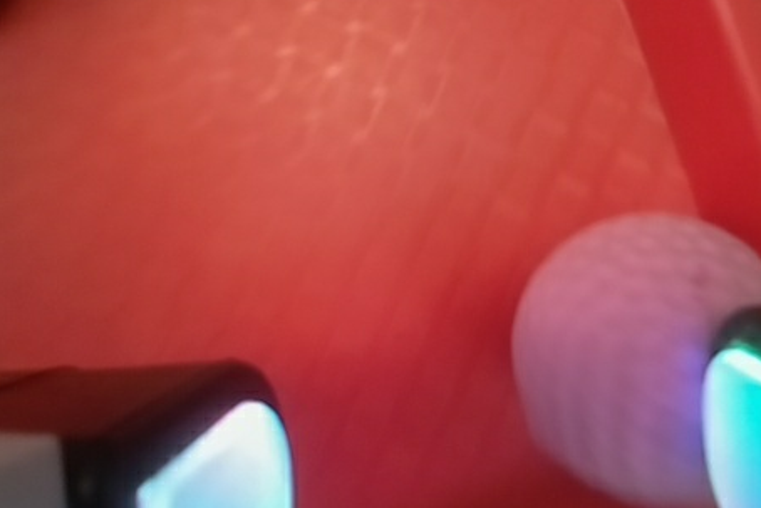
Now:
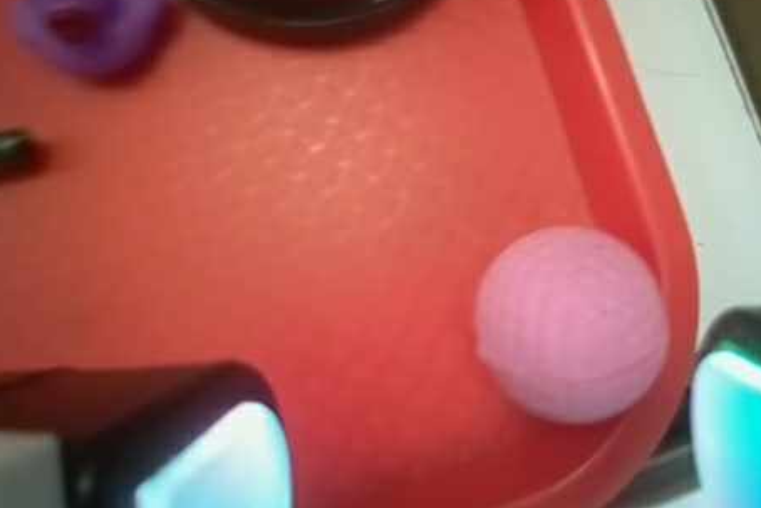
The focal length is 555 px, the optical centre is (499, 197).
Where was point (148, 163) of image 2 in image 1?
[30, 141]
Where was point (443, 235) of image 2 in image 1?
[468, 213]
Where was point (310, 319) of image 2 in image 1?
[289, 347]
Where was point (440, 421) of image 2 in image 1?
[482, 468]
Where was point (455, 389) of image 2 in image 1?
[500, 425]
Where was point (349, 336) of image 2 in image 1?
[346, 366]
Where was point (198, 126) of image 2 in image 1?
[91, 78]
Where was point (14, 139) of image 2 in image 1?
out of view
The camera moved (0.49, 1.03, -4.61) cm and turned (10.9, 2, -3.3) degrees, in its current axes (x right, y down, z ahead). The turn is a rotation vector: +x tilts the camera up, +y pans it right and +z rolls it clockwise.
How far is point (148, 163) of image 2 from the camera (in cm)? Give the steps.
Match in image 1: (30, 141)
Lens distortion: too large to triangulate
Estimated depth ≈ 12.8 cm
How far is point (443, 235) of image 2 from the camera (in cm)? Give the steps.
Match in image 1: (468, 213)
Lens distortion: small
Without the rotation = (468, 213) rotated by (-10.9, -2, 3.3) degrees = (444, 318)
Disparity in y = 318 - 235 = 83 px
Pixels from centre = 318 - 197 = 121 px
Depth = (focal length * move down - pixels from centre * move ahead) / disparity = (555 * 1.03 - 121 * (-4.61)) / 83 = (571.65 - (-557.81)) / 83 = 1129.46 / 83 = 13.6 cm
